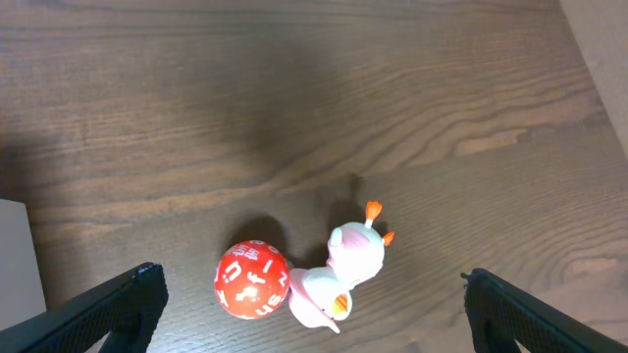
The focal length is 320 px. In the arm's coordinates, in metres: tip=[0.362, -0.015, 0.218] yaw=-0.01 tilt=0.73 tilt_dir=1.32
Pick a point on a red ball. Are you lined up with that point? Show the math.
Red ball: at (251, 280)
Where the gripper would land if lowered vertically: (268, 275)
Error right in the image: about -0.013 m
Error up in the image: about -0.004 m
Image right, in the arm's axes = (cos(yaw), sin(yaw)) = (cos(-0.01), sin(-0.01)) = (1.000, -0.010)
Image up, in the arm's axes = (-sin(yaw), cos(yaw)) = (0.010, 1.000)
Move = error right * image right + error up * image up = -0.013 * (1.000, -0.010) + (-0.004) * (0.010, 1.000) = (-0.013, -0.004) m
Goal = tip + move = (0.362, -0.015) + (-0.013, -0.004) = (0.349, -0.019) m
Length of the move = sqrt((-0.013)^2 + (-0.004)^2) = 0.014 m
Lined up (within 0.02 m)? 0.014 < 0.02, so yes
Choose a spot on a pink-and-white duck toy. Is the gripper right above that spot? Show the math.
Pink-and-white duck toy: at (321, 284)
Where the gripper would land if lowered vertically: (268, 275)
Error right in the image: about 0.047 m
Error up in the image: about -0.009 m
Image right, in the arm's axes = (cos(yaw), sin(yaw)) = (cos(-0.01), sin(-0.01)) = (1.000, -0.010)
Image up, in the arm's axes = (-sin(yaw), cos(yaw)) = (0.010, 1.000)
Move = error right * image right + error up * image up = 0.047 * (1.000, -0.010) + (-0.009) * (0.010, 1.000) = (0.047, -0.009) m
Goal = tip + move = (0.362, -0.015) + (0.047, -0.009) = (0.409, -0.024) m
Length of the move = sqrt(0.047^2 + (-0.009)^2) = 0.048 m
Lined up (within 0.02 m)? 0.048 >= 0.02, so no
